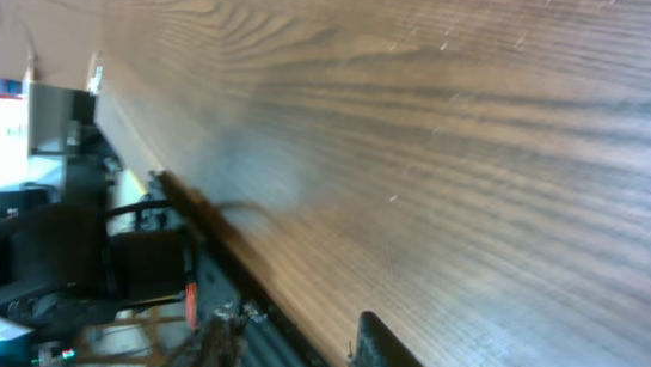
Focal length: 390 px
Operator: I'm checking: the spot at (136, 73) further than 100 centimetres from the camera? Answer yes or no.
Robot: No.
Operator: I'm checking: the spot at (630, 196) further than 30 centimetres from the camera? Answer yes or no.
Robot: No.
Operator: I'm checking: the spot at (343, 154) further than 37 centimetres from the camera? Answer yes or no.
Robot: No.
